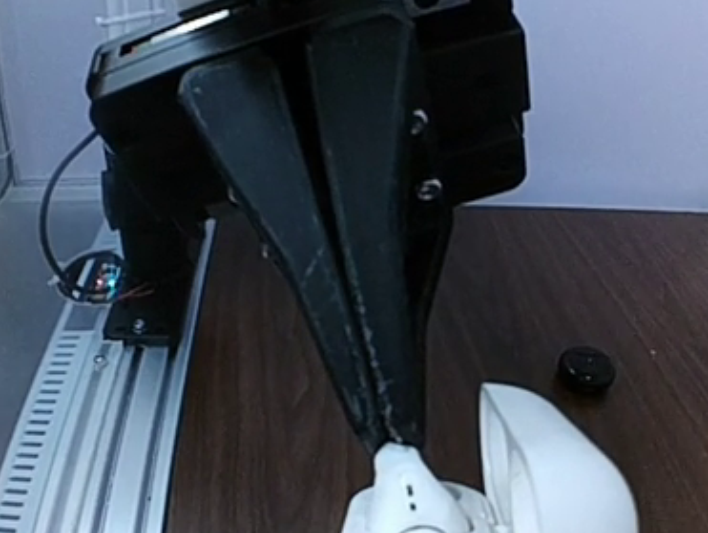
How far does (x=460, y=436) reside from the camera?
1.522 feet

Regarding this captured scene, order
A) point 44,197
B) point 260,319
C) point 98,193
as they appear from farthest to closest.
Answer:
point 98,193 > point 44,197 > point 260,319

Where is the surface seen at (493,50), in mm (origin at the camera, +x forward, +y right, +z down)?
(148, 33, -52)

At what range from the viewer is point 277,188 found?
11.3cm

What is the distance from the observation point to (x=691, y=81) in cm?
75.7

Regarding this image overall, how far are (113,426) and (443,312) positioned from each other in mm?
307

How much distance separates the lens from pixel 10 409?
1.495 ft

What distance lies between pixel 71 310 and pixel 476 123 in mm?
507

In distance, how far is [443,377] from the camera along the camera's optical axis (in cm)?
51.9

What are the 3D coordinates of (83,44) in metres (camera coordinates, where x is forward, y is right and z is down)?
(0.681, -0.318, -0.255)

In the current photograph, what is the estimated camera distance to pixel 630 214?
0.78 meters

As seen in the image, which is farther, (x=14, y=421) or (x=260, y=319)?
(x=260, y=319)

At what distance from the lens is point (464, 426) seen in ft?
1.55

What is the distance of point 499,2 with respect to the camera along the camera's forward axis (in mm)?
141

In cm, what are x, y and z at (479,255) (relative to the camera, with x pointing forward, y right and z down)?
(67.3, 13.2, -1.2)

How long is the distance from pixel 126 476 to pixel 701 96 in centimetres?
81.3

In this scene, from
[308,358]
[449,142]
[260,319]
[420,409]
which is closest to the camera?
[420,409]

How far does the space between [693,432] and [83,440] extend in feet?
1.56

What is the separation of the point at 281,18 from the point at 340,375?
75 mm

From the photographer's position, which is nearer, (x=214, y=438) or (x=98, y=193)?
(x=214, y=438)

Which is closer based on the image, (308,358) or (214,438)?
(214,438)

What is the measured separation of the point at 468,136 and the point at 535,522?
0.351ft

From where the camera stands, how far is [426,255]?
0.467 ft
